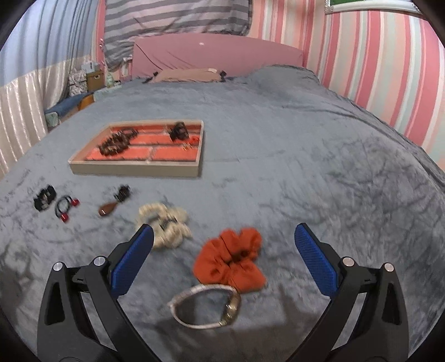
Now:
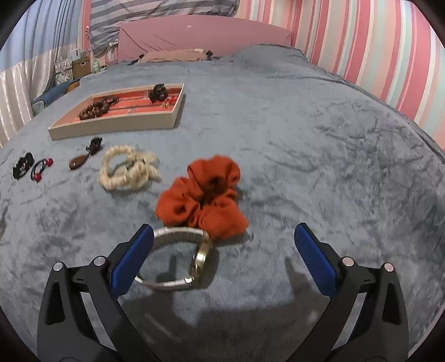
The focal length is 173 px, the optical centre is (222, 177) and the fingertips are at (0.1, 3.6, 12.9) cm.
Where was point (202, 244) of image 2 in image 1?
[233, 298]
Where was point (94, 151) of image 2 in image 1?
[123, 199]
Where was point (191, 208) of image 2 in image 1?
[223, 271]
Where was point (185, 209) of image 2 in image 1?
[218, 272]
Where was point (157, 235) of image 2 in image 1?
[196, 291]
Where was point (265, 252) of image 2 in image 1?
[276, 298]
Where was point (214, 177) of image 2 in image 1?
[242, 249]
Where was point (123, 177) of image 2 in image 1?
[160, 239]
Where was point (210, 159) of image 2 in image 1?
[239, 233]
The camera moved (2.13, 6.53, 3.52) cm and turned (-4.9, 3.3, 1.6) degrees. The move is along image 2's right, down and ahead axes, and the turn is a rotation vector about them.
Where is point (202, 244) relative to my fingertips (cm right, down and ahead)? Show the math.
Match in image 1: (233, 298)
Lens distortion: too large to triangulate
Depth ≈ 13.0 cm
Right of the camera ≈ -1.6 cm
Down from the camera ≈ 5.3 cm
Offset = (right, down, depth) − fingertips = (-1.6, 5.3, 13.0) − (0.1, 3.6, 12.9) = (-1.7, 1.7, 0.1) cm
Is that point where the fingertips would close? maybe
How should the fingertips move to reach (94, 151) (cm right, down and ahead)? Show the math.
Match in image 1: (123, 199)
Lens distortion: too large to triangulate
Depth ≈ 22.9 cm
Right of the camera ≈ -21.4 cm
Down from the camera ≈ -4.3 cm
Offset = (right, down, depth) − fingertips = (-21.4, -4.3, 22.9) − (0.1, 3.6, 12.9) = (-21.5, -7.9, 10.0) cm
Is that point where the fingertips would close? no
